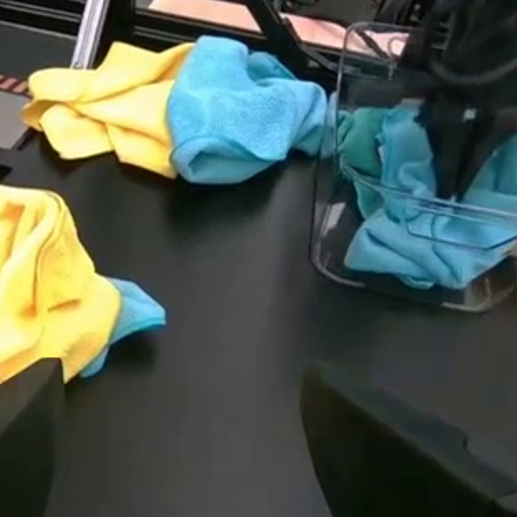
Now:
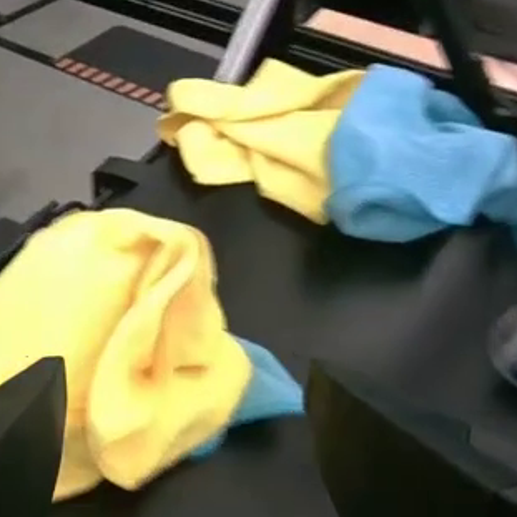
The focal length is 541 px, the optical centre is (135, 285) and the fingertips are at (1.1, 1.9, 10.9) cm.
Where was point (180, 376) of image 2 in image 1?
[57, 310]
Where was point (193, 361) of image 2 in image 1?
[66, 297]
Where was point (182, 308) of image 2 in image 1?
[50, 256]
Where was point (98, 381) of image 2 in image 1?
out of view
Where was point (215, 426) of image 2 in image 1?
[97, 346]
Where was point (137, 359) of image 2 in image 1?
[17, 302]
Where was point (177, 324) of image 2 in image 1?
[47, 270]
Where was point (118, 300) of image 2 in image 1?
out of view
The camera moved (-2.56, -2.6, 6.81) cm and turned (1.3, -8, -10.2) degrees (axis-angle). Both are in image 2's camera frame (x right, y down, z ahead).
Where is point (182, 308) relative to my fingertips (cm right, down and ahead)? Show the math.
In image 1: (50, 256)
Lens distortion: small
With the camera's turn undone = (50, 256) rotated by (-1.3, 8, 10.2) degrees = (131, 261)
Disparity in x = 131 - 182 = -51 px
Pixels from centre = 131 - 135 = -4 px
Depth = (focal length * move right - pixels from centre * move ahead) / disparity = (541 * (-2.56) - (-4) * 6.81) / (-51) = (-1384.96 - (-27.24)) / (-51) = -1357.72 / (-51) = 26.6 cm
Right of the camera = (x - centre x) * depth / focal length = (182 - 135) * 26.6 / 541 = 2.3 cm
Down from the camera = (y - centre y) * depth / focal length = (308 - 285) * 26.6 / 541 = 1.1 cm
From the fingertips = (right, down, depth) - fingertips = (2.3, 1.1, 26.6) - (1.1, 1.9, 10.9) = (1.2, -0.8, 15.7) cm
Would the fingertips close on that exact spot? no
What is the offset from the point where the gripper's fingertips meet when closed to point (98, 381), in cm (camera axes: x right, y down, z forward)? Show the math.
In image 1: out of view, so can't triangulate
Estimated depth: about 23.1 cm
Right of the camera = (x - centre x) * depth / focal length = (98 - 135) * 23.1 / 541 = -1.6 cm
Down from the camera = (y - centre y) * depth / focal length = (381 - 285) * 23.1 / 541 = 4.1 cm
From the fingertips = (right, down, depth) - fingertips = (-1.6, 4.1, 23.1) - (1.1, 1.9, 10.9) = (-2.7, 2.2, 12.2) cm
Would the fingertips close on that exact spot? no
